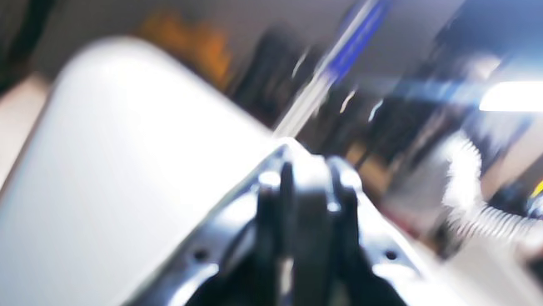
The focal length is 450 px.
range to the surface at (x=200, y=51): 2454 millimeters
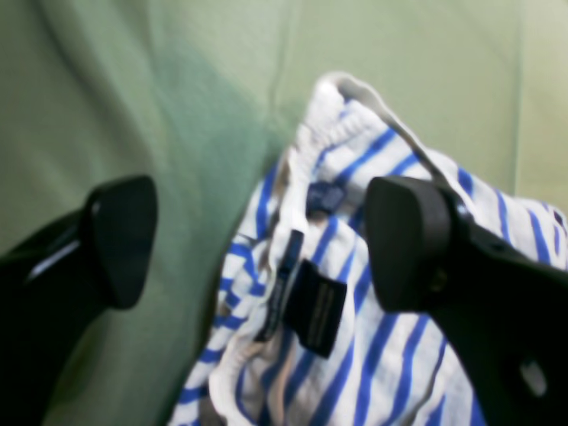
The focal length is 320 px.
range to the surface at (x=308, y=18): 238 millimeters
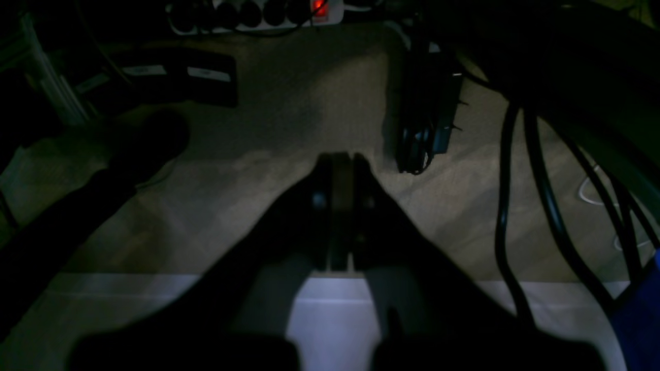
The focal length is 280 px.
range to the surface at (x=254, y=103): 701 millimeters
